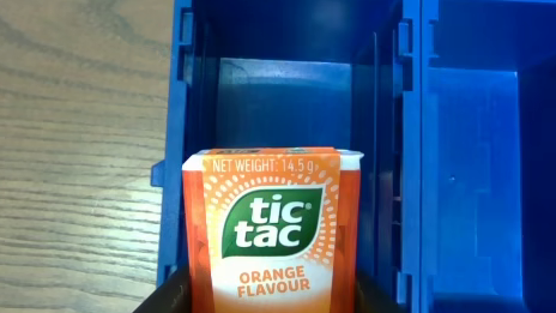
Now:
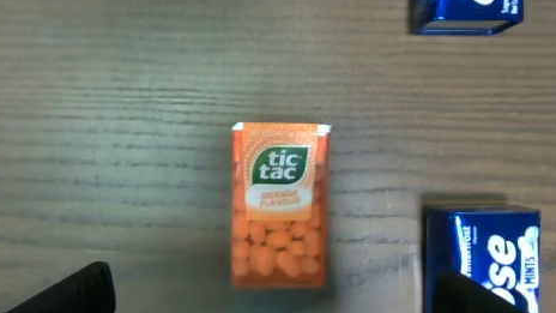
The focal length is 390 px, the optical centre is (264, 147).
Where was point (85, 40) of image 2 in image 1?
out of view
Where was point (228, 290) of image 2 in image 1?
out of view
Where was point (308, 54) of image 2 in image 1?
out of view
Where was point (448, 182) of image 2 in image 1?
out of view
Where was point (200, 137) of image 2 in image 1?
out of view
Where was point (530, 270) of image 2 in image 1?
out of view
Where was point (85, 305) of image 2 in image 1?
on the gripper
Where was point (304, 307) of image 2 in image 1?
out of view
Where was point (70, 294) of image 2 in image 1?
on the gripper
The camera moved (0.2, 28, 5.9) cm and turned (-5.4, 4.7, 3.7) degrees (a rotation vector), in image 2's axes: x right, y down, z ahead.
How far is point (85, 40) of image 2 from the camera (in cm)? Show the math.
Match in image 1: out of view, so can't triangulate
Estimated depth ≈ 15.9 cm
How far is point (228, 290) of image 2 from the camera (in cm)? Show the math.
Match in image 1: out of view, so can't triangulate
Estimated depth ≈ 16.2 cm
